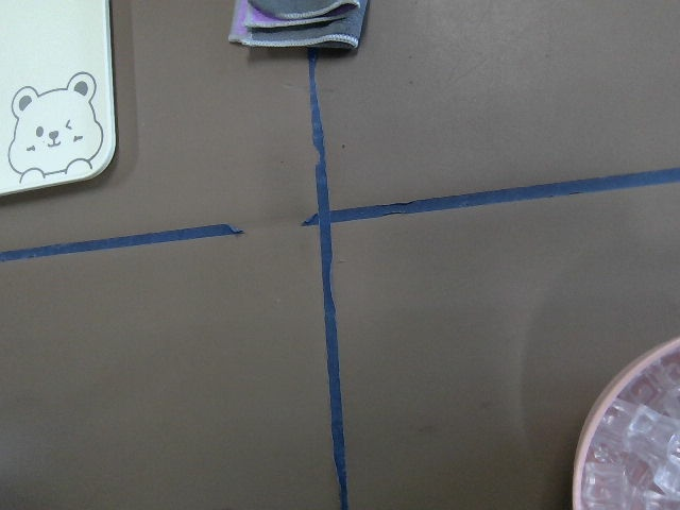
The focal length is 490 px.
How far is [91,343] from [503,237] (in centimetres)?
37.5

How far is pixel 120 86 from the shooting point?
468mm

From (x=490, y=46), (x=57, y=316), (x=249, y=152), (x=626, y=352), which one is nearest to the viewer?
(x=626, y=352)

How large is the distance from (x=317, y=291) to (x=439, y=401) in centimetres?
12.8

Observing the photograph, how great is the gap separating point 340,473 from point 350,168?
0.800 feet

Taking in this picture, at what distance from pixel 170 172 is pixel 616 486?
1.362ft

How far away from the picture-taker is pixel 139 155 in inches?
18.00

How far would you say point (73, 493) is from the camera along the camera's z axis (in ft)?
1.465

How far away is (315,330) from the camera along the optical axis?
401mm

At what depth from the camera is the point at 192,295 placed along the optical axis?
432 millimetres

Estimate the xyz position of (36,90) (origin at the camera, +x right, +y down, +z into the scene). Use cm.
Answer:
(-30.6, -16.4, 49.2)

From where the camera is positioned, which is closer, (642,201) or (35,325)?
(642,201)

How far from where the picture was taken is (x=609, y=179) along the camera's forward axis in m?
0.354

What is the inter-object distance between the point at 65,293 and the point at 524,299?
410mm

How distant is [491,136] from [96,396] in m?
0.411

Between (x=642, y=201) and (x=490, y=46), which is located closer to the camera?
(x=642, y=201)

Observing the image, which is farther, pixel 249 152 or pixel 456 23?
pixel 249 152

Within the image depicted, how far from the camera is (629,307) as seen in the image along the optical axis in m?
0.344

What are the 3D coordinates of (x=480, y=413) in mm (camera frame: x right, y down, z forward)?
(103, 119, 364)

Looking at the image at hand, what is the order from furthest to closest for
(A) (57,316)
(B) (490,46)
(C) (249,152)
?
1. (A) (57,316)
2. (C) (249,152)
3. (B) (490,46)

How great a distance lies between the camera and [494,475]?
0.358m

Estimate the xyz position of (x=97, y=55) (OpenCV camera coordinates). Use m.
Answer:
(-0.237, -0.192, 0.476)

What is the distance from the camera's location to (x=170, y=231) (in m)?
0.442
